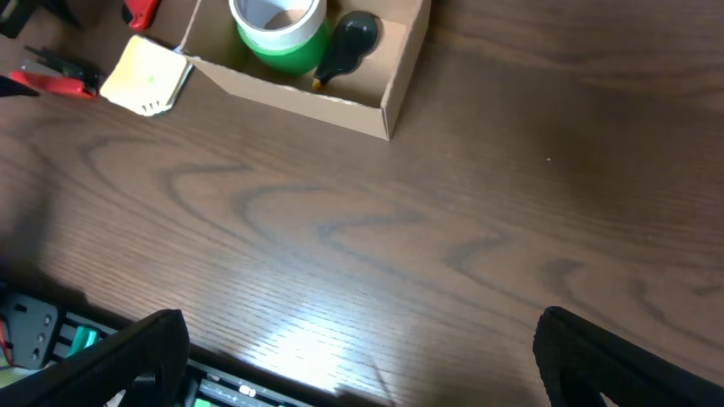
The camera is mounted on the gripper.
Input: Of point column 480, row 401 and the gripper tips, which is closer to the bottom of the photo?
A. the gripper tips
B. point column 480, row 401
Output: B
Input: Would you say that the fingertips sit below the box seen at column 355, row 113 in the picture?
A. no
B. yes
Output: B
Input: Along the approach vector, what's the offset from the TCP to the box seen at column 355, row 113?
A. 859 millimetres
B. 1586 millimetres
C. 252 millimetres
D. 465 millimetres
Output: C
